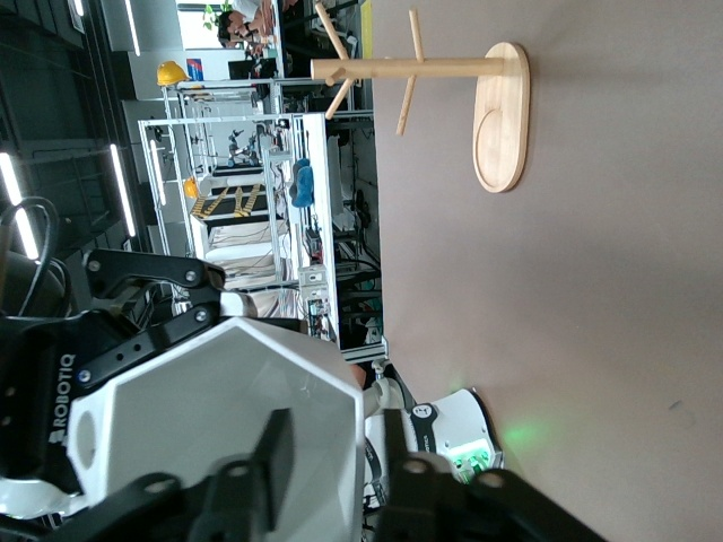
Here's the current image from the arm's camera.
Question: I want to know how far the cup near [214, 418] is from the surface at [183, 433]. Measure in meters. Format: JSON
Answer: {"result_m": 0.012}

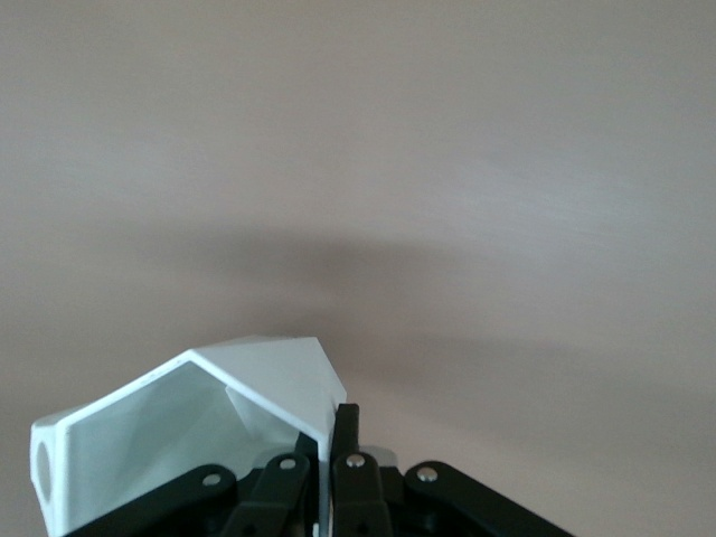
Question: I want to know how far the surface at [86, 373] is from the cup near [203, 420]. Measure in meters. Format: JSON
Answer: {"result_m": 0.255}

